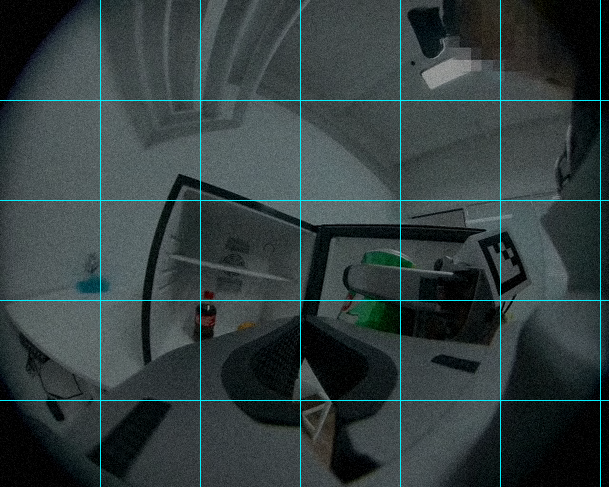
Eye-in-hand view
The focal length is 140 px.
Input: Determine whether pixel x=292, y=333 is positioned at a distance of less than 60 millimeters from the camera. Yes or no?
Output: No.
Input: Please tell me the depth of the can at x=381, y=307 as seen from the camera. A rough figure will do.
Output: Approximately 113 millimeters.
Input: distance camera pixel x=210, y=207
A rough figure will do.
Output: Approximately 339 millimeters.
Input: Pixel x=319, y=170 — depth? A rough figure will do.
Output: Approximately 1138 millimeters.
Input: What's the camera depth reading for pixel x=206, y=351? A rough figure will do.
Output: Approximately 52 millimeters.
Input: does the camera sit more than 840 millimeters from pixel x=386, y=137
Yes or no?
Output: Yes.
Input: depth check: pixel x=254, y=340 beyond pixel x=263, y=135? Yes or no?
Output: No.
